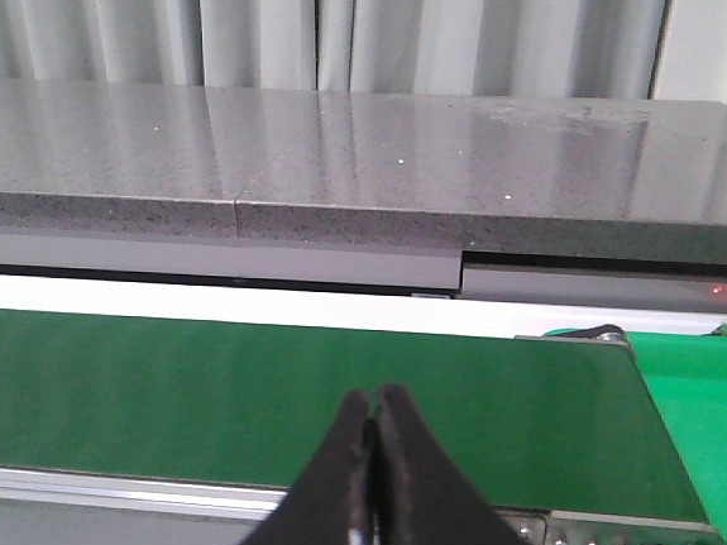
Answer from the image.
I'd like the distance from the camera to the spot at pixel 420,459. In centimeters, please.
8.6
What depth does the camera see the spot at pixel 32,12 at? In centimeters, please.
114.1
How much distance separates the camera from the spot at pixel 482,401? In centimeters, please.
36.7
am i right that the spot at pixel 666,358 is further from camera than the spot at pixel 545,213
(yes/no)
no
Give the depth of the spot at pixel 717,99 relative to the camera. In centimeters, please.
105.8
What's the distance from my viewpoint to the spot at pixel 250,292? In centimeters, please.
62.6
